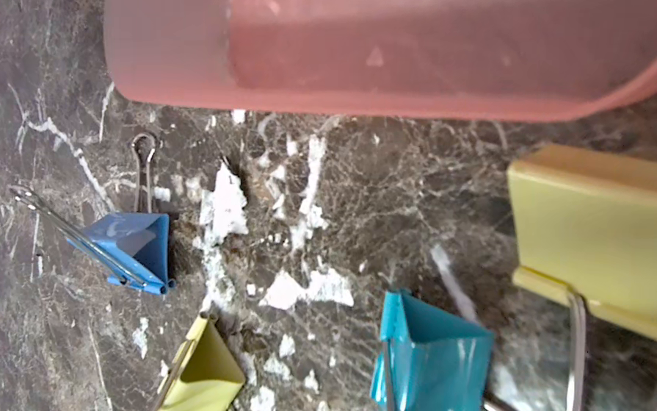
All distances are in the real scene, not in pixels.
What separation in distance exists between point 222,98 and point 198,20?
3.0 cm

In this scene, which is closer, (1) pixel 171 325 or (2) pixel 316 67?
(2) pixel 316 67

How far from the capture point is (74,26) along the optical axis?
12.16 inches

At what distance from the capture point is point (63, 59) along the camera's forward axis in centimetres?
32.1

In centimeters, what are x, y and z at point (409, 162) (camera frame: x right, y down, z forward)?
(2.5, -1.2, 14.5)

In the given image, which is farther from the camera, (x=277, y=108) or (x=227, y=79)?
(x=227, y=79)

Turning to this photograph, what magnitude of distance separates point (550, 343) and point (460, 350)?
0.073ft

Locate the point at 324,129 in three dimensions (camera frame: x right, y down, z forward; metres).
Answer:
(0.000, -0.025, 0.168)

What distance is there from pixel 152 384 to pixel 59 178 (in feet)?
0.479

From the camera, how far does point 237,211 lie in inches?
8.06

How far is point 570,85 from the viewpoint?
0.363ft

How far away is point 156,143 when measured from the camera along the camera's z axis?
0.246 metres

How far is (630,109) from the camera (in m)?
0.102

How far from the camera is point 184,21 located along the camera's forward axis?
0.192m

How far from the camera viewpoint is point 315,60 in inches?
6.67

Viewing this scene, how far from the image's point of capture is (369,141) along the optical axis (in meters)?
0.155

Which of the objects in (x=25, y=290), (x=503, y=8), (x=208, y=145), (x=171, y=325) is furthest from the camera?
(x=25, y=290)

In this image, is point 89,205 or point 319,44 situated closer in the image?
point 319,44

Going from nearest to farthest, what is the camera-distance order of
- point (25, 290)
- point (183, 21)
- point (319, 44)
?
point (319, 44) → point (183, 21) → point (25, 290)

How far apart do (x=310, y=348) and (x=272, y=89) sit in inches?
3.47

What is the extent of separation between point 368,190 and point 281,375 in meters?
0.077

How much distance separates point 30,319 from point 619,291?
1.259 ft

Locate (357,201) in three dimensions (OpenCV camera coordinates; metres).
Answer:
(0.010, -0.002, 0.160)
